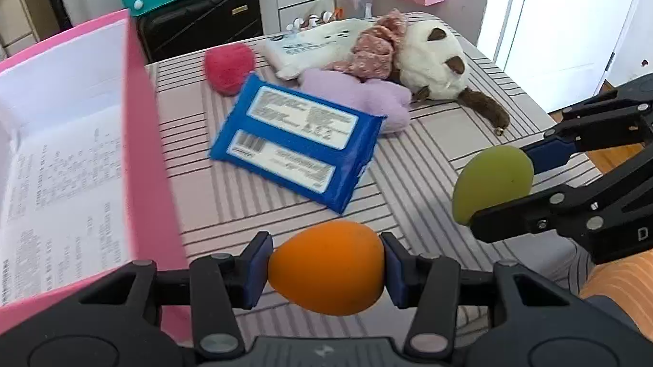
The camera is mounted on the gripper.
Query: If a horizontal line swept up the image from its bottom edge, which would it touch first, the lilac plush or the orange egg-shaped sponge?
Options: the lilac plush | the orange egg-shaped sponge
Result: the orange egg-shaped sponge
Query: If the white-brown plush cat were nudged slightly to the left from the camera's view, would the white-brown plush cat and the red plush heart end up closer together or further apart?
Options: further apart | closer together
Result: closer together
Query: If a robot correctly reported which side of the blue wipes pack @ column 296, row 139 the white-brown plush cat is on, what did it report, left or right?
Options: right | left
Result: right
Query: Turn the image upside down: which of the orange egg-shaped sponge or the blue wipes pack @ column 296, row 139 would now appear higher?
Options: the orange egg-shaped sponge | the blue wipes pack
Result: the orange egg-shaped sponge
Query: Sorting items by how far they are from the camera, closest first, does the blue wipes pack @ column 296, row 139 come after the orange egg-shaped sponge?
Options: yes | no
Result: yes
